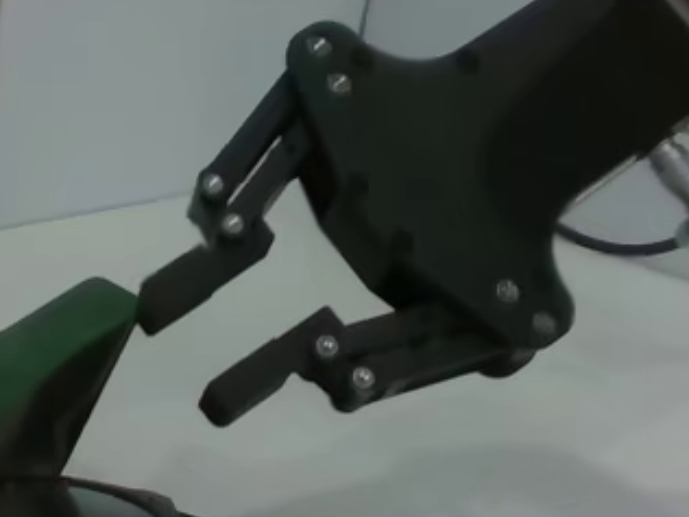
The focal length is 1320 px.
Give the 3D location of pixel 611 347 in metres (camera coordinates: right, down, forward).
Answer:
(0.134, 0.046, 0.690)

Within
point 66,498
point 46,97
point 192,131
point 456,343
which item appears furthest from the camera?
point 192,131

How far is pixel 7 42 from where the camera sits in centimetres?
60.2

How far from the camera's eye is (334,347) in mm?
278

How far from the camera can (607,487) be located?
50.9cm

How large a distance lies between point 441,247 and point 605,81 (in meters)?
0.051

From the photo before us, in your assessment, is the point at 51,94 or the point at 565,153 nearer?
the point at 565,153

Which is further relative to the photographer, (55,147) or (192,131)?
(192,131)

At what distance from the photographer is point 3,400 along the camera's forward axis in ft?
0.891

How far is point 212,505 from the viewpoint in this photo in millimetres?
418

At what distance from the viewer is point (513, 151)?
0.943 feet

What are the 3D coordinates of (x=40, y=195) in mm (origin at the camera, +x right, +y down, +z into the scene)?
(-153, -32, 658)

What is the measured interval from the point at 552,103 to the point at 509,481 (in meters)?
0.233

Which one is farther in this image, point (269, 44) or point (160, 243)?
point (269, 44)

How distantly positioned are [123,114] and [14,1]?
0.118 metres

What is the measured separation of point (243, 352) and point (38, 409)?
26.2 centimetres

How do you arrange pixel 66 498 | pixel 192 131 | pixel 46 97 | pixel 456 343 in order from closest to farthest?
pixel 456 343, pixel 66 498, pixel 46 97, pixel 192 131

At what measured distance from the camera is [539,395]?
592 millimetres

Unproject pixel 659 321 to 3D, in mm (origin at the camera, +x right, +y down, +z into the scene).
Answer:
(173, 35, 760)

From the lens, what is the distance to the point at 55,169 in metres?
0.663

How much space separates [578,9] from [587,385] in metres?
0.351

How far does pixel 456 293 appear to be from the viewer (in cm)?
27.8

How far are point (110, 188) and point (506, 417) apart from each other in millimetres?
271
